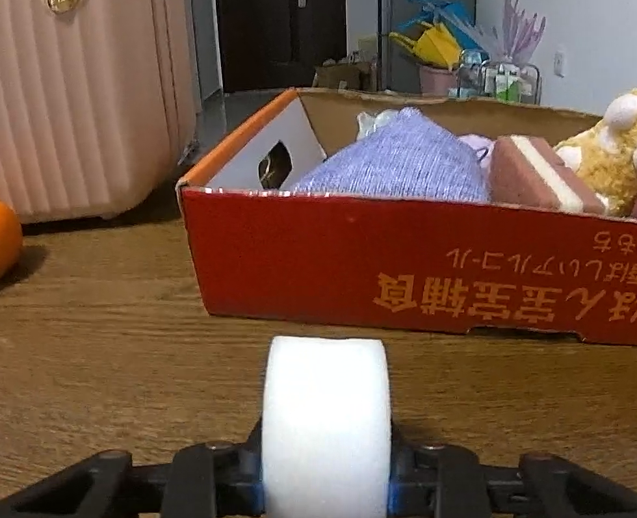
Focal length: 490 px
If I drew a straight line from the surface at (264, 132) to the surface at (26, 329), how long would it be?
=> Approx. 19.2 cm
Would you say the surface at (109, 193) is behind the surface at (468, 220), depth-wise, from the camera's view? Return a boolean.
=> True
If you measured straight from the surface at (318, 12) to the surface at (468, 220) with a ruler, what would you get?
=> Approx. 452.0 cm
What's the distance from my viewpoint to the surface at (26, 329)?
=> Approx. 23.9 cm
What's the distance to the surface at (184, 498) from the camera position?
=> Approx. 7.6 cm
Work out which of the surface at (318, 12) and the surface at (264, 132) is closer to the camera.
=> The surface at (264, 132)
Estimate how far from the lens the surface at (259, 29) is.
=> Approx. 417.7 cm
